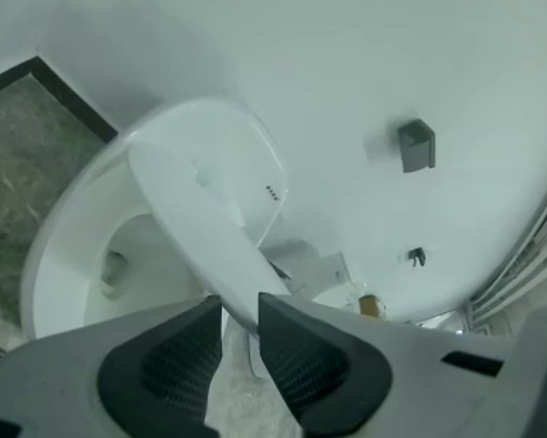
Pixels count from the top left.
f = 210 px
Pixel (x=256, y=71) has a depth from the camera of 547 mm.
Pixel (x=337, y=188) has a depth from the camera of 968 mm.
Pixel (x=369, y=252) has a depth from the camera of 1471 mm.
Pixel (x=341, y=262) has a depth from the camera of 1086 mm.
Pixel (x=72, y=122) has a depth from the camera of 537 mm.
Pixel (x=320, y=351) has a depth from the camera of 76 mm.
